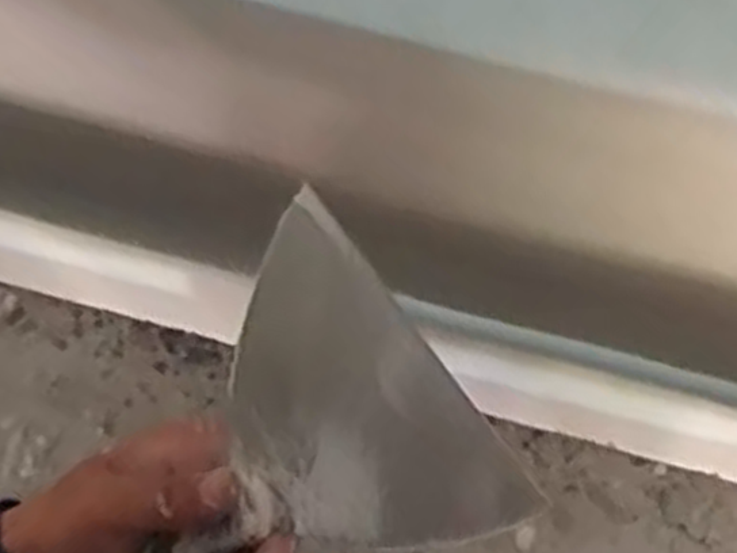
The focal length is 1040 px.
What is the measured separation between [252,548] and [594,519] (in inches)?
11.40

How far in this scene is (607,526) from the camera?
2.018 ft

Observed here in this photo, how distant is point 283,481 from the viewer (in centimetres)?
38.5

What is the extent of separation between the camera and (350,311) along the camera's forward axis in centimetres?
37.9

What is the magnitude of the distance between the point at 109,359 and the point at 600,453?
307 millimetres

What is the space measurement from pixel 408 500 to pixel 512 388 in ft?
2.15

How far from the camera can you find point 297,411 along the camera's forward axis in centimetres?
38.5

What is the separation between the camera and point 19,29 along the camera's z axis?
632 millimetres

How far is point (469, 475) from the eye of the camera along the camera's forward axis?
1.148 feet

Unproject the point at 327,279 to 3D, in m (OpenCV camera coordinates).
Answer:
(-0.015, 0.001, 0.385)

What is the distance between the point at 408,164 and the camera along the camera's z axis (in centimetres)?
65.3

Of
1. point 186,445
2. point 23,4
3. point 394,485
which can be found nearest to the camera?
point 394,485

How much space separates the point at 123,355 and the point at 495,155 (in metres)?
0.26

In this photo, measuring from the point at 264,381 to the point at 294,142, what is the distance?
317mm

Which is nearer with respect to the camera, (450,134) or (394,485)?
(394,485)

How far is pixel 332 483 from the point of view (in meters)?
0.38

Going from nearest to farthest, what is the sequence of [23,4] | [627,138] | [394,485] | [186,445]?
[394,485]
[186,445]
[627,138]
[23,4]

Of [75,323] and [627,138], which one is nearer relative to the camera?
[627,138]

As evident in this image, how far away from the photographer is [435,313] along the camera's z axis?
2.783 feet

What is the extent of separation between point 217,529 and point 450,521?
0.09 m

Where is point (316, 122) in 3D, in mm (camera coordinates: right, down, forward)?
(-31, -96, 652)

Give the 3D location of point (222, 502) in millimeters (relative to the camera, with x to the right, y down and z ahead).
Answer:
(-51, 80, 379)

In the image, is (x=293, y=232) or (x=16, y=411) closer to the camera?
(x=293, y=232)
